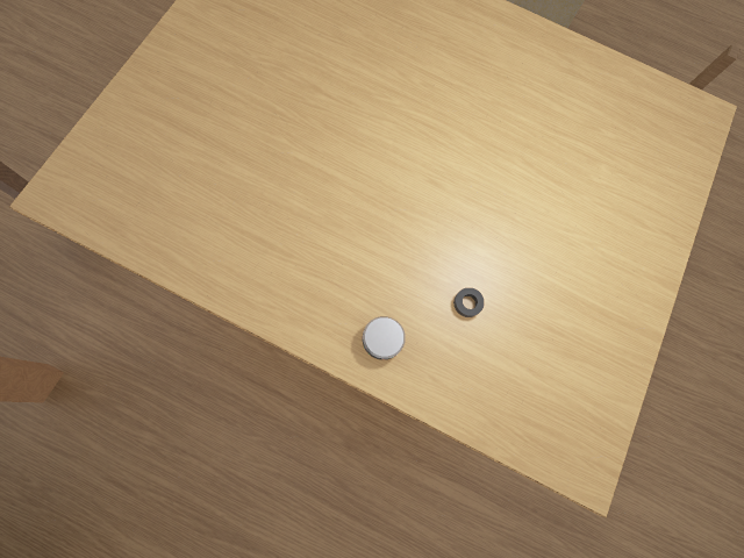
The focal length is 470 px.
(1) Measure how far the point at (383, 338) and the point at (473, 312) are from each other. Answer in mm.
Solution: 200 millimeters
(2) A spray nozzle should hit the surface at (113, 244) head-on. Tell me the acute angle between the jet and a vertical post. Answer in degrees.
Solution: 0°
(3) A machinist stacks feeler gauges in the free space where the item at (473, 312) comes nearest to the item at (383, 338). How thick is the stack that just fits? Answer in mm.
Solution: 125 millimeters
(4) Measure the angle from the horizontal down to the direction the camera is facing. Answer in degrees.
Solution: 74°
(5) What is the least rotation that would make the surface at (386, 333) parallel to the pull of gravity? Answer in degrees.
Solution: 90°
